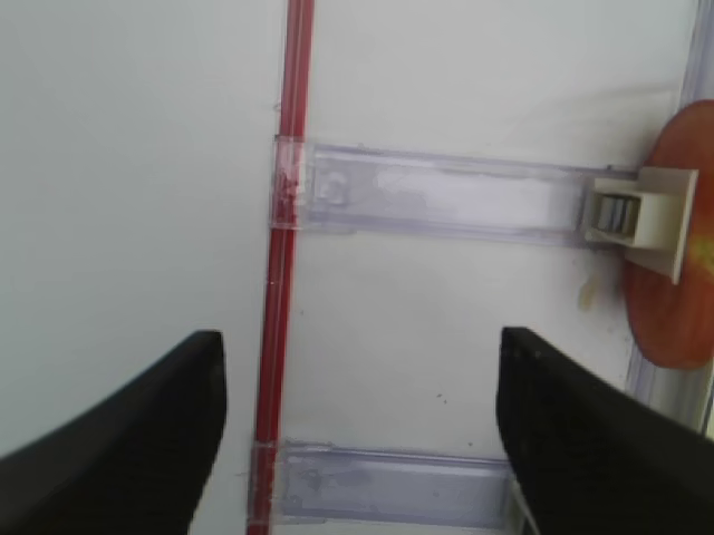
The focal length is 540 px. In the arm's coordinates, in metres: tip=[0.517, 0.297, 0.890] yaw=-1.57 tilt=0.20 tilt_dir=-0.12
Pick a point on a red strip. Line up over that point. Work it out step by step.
Red strip: pixel (283, 264)
Going straight down, the gripper lands at: (351, 256)
Error right in the image ≈ -0.030 m
Error up in the image ≈ -0.003 m
Image right, in the arm's axes = (cos(yaw), sin(yaw)) = (cos(-1.57), sin(-1.57)) = (0.001, -1.000)
Image up, in the arm's axes = (-sin(yaw), cos(yaw)) = (1.000, 0.001)
Move = error right × image right + error up × image up = -0.030 × (0.001, -1.000) + (-0.003) × (1.000, 0.001) = (-0.003, 0.030) m
Goal = tip + move = (0.517, 0.297) + (-0.003, 0.030) = (0.514, 0.327) m
Distance to move = √((-0.003)² + 0.030²) = 0.030 m
Lined up before the move (within 0.02 m)? 0.030 ≥ 0.02, so no
